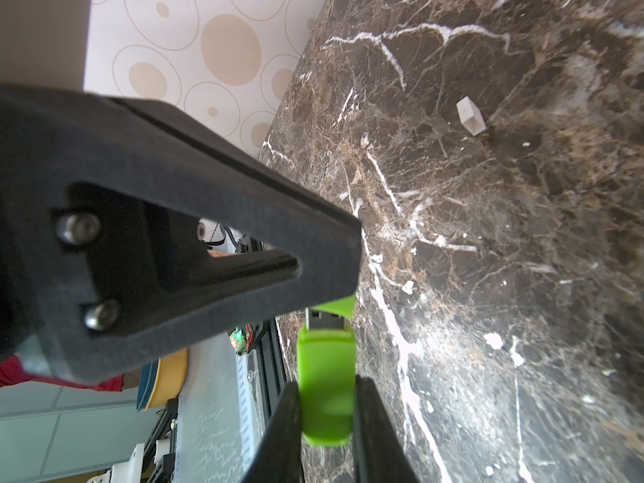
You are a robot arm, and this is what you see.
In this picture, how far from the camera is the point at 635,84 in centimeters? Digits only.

12

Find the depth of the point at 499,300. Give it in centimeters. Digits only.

15

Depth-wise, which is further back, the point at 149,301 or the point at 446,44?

point at 446,44

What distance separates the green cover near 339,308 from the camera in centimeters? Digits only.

8

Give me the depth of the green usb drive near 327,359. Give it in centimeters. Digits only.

9

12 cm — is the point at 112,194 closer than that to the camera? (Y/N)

Y

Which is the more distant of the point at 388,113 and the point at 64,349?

point at 388,113

